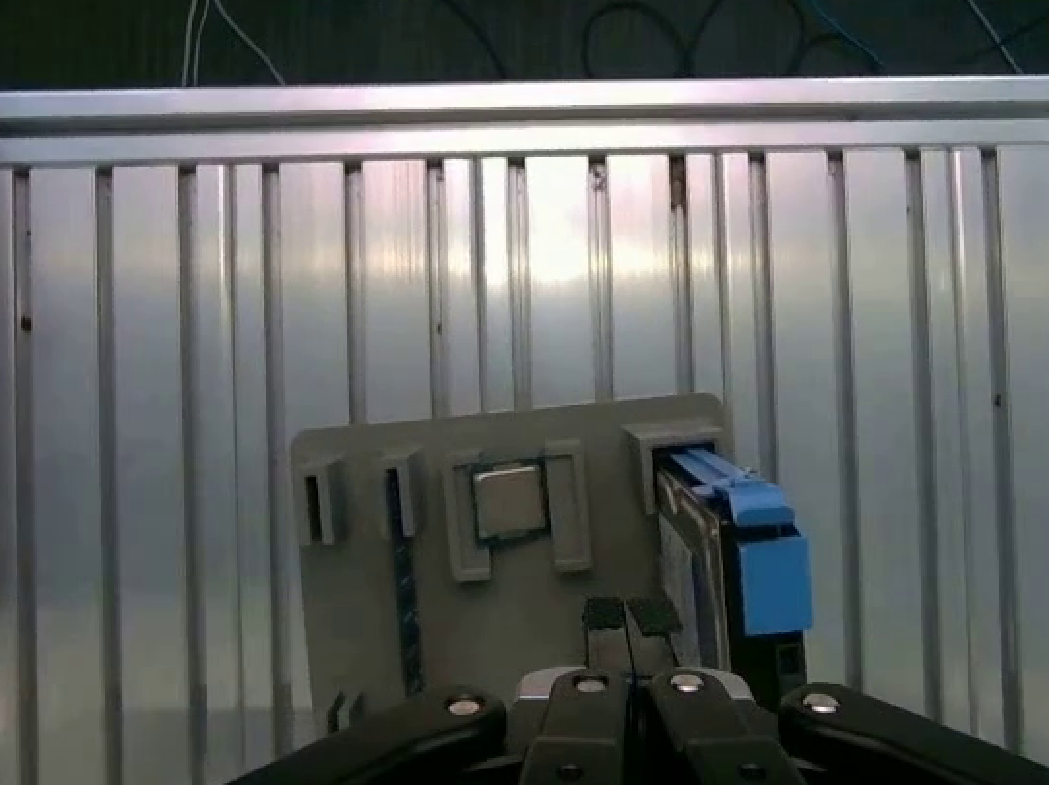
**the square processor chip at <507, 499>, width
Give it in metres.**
0.031 metres

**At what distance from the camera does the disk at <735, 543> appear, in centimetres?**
21.9 centimetres

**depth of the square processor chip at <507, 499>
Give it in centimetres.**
35.6 centimetres

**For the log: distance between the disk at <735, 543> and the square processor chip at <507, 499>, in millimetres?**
158 millimetres

